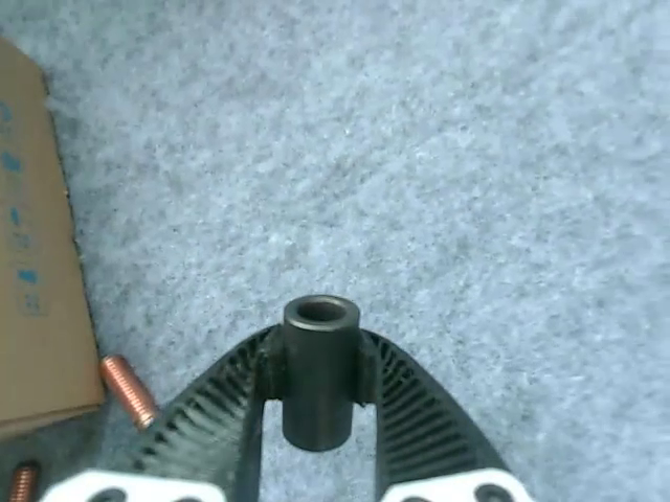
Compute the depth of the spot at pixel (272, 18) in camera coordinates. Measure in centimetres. 19.0 centimetres
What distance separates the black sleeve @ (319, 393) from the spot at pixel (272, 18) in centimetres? 15.3 centimetres
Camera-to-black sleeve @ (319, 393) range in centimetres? 10.7 centimetres
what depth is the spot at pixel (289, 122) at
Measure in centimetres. 18.1 centimetres
